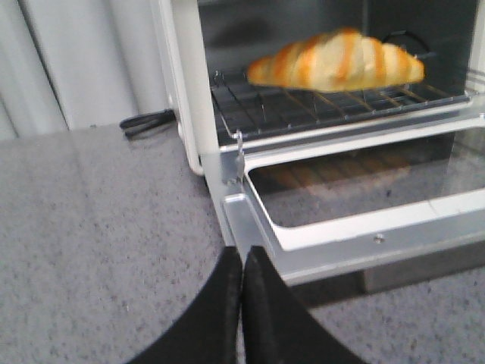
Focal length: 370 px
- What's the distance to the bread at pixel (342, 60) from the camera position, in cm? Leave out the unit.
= 31.1
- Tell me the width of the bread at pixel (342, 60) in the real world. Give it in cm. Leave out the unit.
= 5.0
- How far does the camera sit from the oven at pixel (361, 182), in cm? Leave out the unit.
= 33.4
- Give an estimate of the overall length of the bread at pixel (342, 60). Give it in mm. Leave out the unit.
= 143
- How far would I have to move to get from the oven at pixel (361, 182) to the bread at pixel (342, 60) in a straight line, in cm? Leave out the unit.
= 10.7
